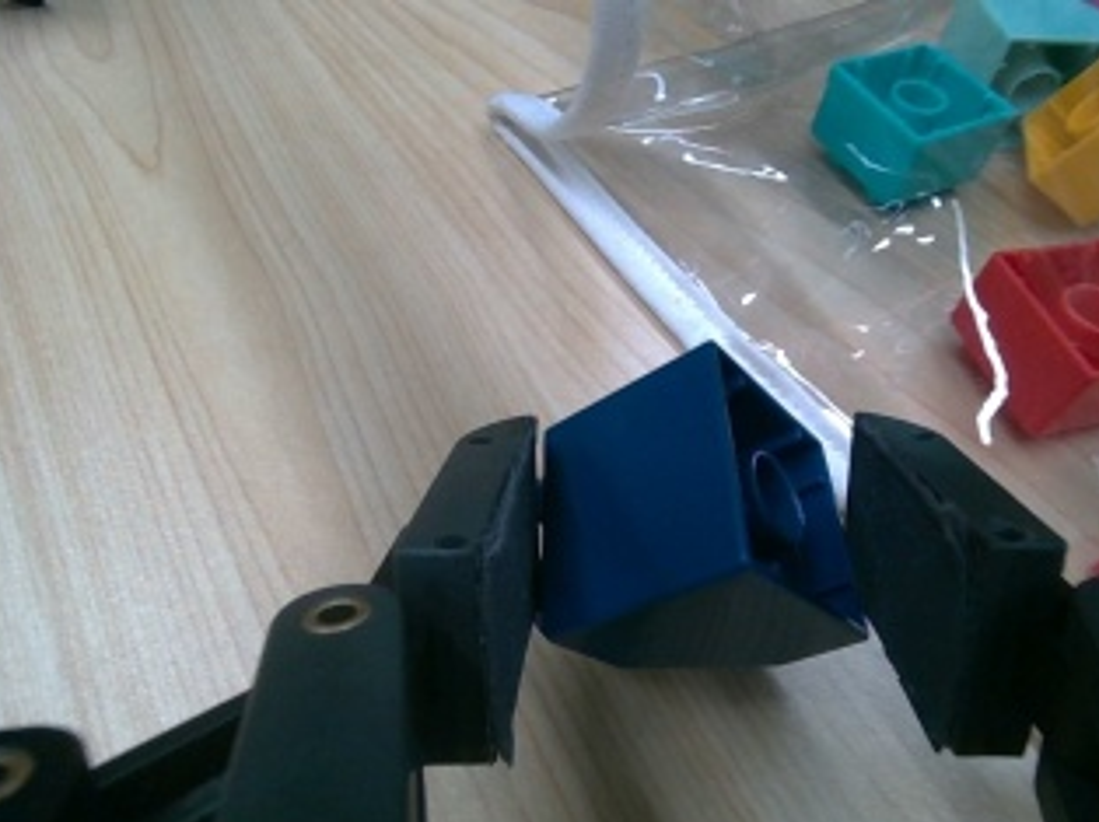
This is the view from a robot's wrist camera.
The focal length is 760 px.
Q1. narrower than 0.7 inches, the blue brick at (915, 120)? Yes or no?
A1. no

Q2. How far back from the lens is the blue brick at (915, 120) in inches? No need to be exact. Just the number.
A2. 7

